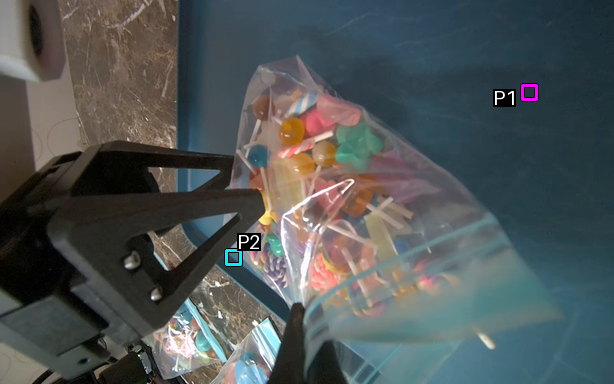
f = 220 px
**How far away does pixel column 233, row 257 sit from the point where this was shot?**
220 millimetres.

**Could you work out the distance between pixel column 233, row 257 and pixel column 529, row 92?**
234 millimetres.

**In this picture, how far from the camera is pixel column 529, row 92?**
87 millimetres.

